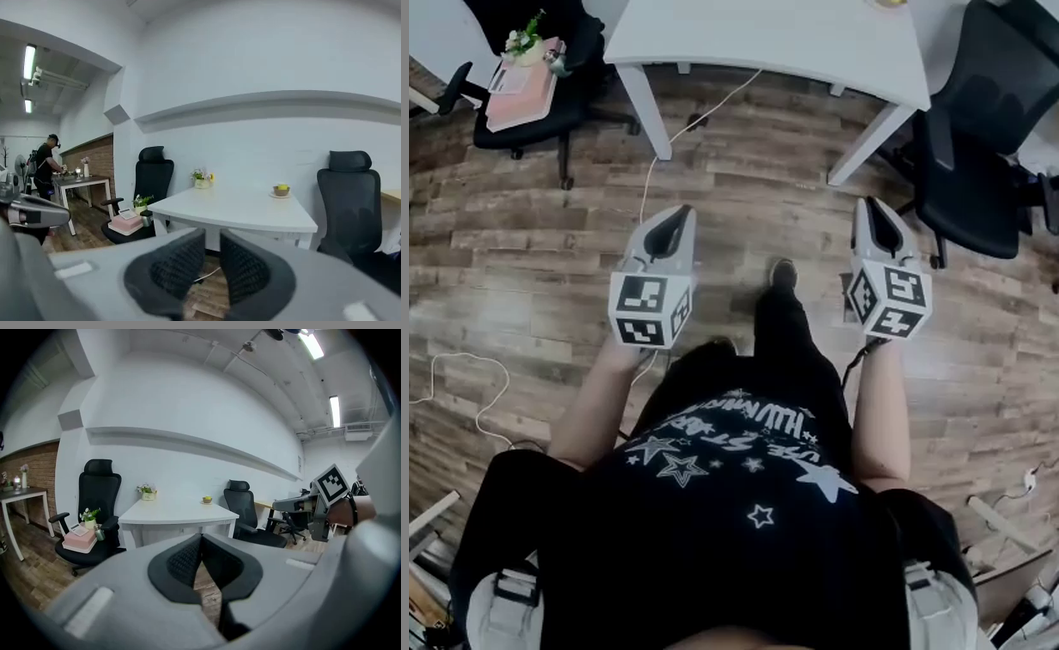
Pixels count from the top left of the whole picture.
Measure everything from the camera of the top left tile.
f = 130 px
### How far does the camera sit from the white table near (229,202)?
roughly 71.6 centimeters

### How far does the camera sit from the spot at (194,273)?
roughly 7.6 centimeters

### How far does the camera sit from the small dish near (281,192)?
roughly 70.6 centimeters

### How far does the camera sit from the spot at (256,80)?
roughly 82.3 centimeters

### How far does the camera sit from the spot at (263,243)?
roughly 7.5 centimeters

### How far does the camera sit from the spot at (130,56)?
roughly 130.9 centimeters

